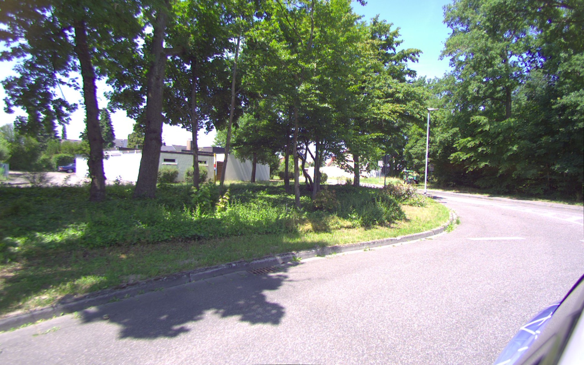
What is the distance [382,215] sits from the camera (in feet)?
27.7

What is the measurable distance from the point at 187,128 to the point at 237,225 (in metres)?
10.3

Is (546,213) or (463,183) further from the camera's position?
(463,183)

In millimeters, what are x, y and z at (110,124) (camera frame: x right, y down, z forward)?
(-34462, -10248, 58562)

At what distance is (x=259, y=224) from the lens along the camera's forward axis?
22.7 feet

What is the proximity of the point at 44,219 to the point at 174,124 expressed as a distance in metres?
10.5

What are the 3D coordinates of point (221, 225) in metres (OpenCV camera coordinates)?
(-1.48, 1.01, 6.76)

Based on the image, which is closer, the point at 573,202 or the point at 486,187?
the point at 573,202

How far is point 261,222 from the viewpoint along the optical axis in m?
7.00

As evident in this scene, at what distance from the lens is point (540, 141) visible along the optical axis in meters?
20.4

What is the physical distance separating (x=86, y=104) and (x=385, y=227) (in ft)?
29.0

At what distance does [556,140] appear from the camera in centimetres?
1932

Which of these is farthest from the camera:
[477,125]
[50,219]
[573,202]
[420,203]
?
[477,125]

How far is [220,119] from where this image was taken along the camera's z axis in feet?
53.9

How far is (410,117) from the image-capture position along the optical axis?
758 inches

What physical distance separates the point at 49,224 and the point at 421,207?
477 inches

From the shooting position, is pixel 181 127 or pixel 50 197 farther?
pixel 181 127

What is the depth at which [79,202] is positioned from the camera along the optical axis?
838 cm

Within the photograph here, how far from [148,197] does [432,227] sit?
8345mm

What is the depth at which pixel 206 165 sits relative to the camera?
26.4 metres

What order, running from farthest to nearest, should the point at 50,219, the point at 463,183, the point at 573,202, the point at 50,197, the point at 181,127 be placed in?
the point at 463,183 → the point at 573,202 → the point at 181,127 → the point at 50,197 → the point at 50,219

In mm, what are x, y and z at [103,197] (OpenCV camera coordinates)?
(-5660, 551, 9258)

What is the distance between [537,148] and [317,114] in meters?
20.1
